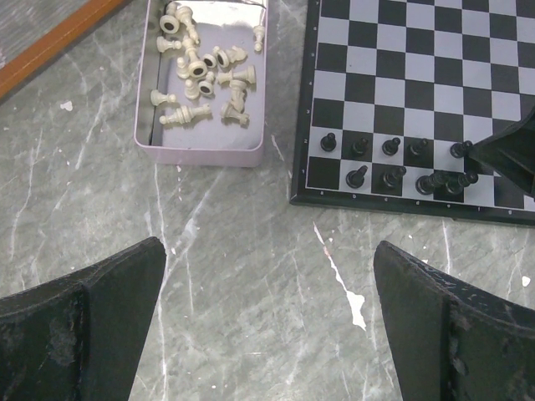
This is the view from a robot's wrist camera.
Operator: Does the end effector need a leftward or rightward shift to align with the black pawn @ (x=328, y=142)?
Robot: right
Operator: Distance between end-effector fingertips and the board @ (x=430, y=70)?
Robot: 326 millimetres
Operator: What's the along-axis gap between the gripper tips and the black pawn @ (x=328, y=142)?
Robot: 189 millimetres
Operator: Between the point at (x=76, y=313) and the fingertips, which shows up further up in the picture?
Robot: the fingertips
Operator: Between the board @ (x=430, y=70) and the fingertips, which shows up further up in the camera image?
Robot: the board @ (x=430, y=70)
